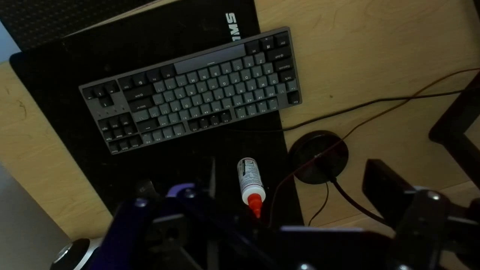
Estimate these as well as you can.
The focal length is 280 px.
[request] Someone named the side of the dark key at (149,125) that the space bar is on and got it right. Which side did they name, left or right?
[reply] Right.
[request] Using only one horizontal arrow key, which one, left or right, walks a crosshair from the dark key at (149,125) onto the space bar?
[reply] Right.
